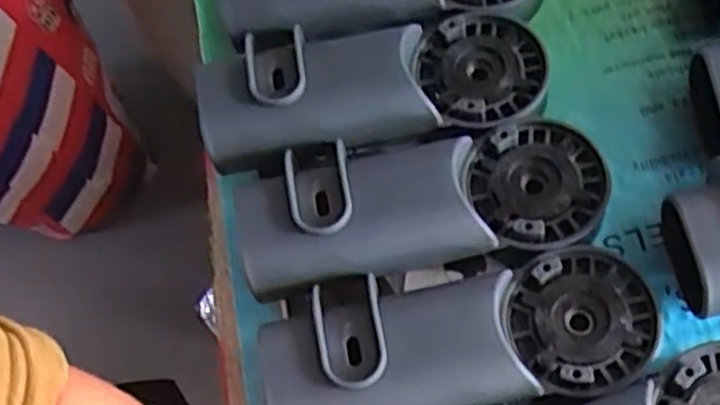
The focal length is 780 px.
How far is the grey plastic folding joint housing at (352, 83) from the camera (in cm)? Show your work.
Edge pixels: (198, 113), (545, 56)
Actual size ≈ 16.6 cm
Size in pixels = √((545 - 198)² + (113 - 56)²) = 352 px
Depth = focal length × actual size / size in pixels = 780 × 16.6 / 352 = 36.8 cm
